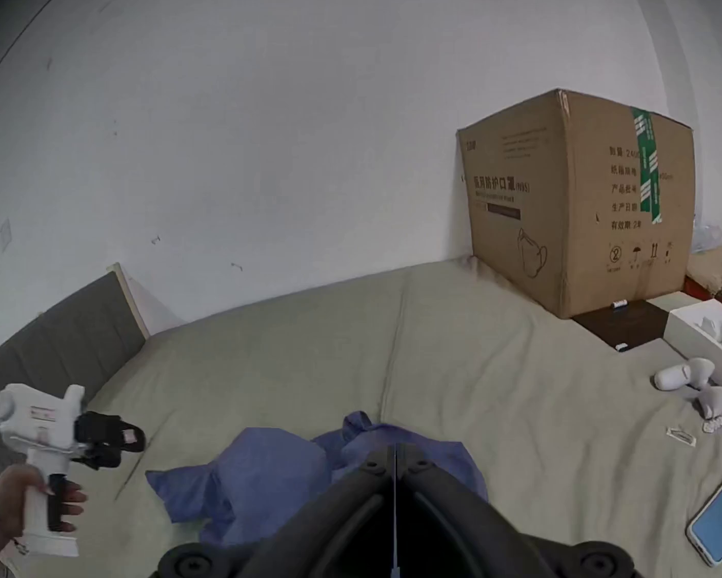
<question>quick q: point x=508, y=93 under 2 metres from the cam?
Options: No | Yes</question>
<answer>Yes</answer>
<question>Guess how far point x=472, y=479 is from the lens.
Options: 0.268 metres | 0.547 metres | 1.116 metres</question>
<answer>0.268 metres</answer>
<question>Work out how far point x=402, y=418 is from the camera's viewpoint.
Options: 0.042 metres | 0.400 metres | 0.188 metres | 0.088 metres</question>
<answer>0.400 metres</answer>
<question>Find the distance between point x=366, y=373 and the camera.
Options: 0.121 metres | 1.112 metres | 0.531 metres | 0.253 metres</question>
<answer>0.531 metres</answer>
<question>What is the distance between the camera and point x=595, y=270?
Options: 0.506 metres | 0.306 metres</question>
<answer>0.506 metres</answer>
